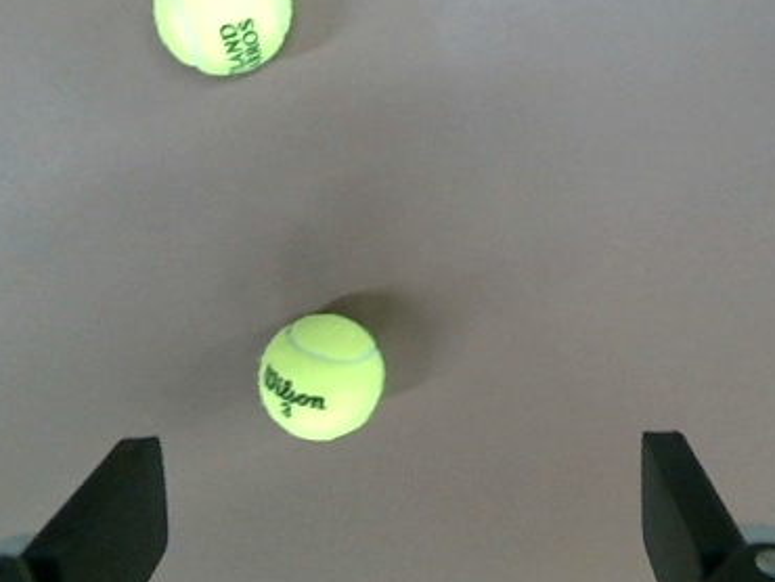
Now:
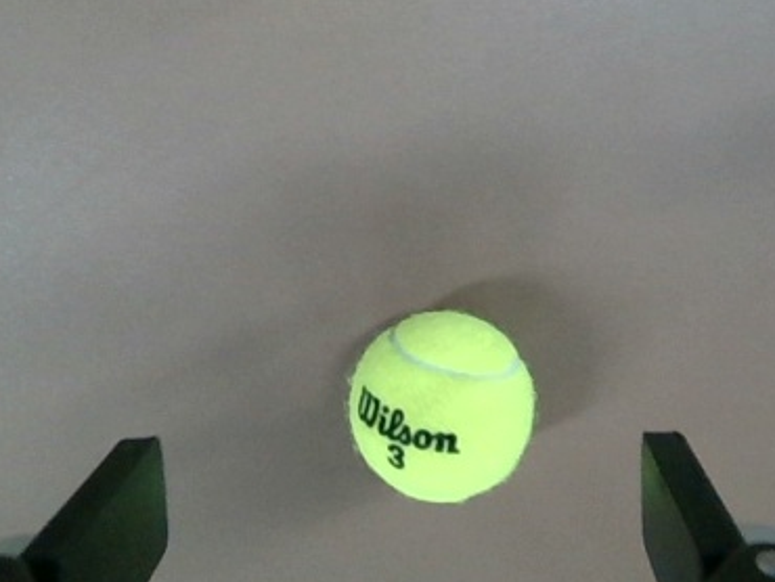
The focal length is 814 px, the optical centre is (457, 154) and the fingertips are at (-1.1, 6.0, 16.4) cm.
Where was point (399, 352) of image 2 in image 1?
[291, 342]
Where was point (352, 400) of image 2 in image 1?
[261, 372]
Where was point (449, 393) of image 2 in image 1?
[322, 371]
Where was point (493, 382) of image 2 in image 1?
[353, 364]
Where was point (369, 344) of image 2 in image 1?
[276, 333]
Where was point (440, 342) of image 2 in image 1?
[319, 336]
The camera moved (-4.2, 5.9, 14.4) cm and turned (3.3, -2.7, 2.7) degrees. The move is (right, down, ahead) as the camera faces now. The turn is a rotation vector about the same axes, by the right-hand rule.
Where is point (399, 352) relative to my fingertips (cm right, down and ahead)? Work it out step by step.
Match in image 1: (291, 342)
Lens distortion: small
Corrected for the turn = (291, 342) rotated by (-3.3, 2.7, -2.7) degrees = (339, 397)
Shift in x = 339 - 399 = -60 px
Pixels from centre = 339 - 457 = -118 px
Depth = (focal length * move right - pixels from centre * move ahead) / shift = (814 * (-4.2) - (-118) * 14.4) / (-60) = (-3418.8 - (-1699.2)) / (-60) = -1719.6 / (-60) = 28.7 cm
Right of the camera = (x - centre x) * depth / focal length = (399 - 457) * 28.7 / 814 = -2.0 cm
Down from the camera = (y - centre y) * depth / focal length = (352 - 154) * 28.7 / 814 = 7.0 cm
Offset = (right, down, depth) - fingertips = (-2.0, 7.0, 28.7) - (-1.1, 6.0, 16.4) = (-0.9, 1.0, 12.3) cm
Would the fingertips close on that exact spot? no
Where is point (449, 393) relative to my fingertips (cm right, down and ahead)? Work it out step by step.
Match in image 1: (322, 371)
Lens distortion: small
Corrected for the turn = (322, 371) rotated by (-3.3, 2.7, -2.7) degrees = (371, 426)
Shift in x = 371 - 449 = -78 px
Pixels from centre = 371 - 457 = -86 px
Depth = (focal length * move right - pixels from centre * move ahead) / shift = (814 * (-4.2) - (-86) * 14.4) / (-78) = (-3418.8 - (-1238.4)) / (-78) = -2180.4 / (-78) = 28.0 cm
Right of the camera = (x - centre x) * depth / focal length = (449 - 457) * 28.0 / 814 = -0.3 cm
Down from the camera = (y - centre y) * depth / focal length = (393 - 154) * 28.0 / 814 = 8.2 cm
Offset = (right, down, depth) - fingertips = (-0.3, 8.2, 28.0) - (-1.1, 6.0, 16.4) = (0.8, 2.2, 11.6) cm
Would the fingertips close on that exact spot? no
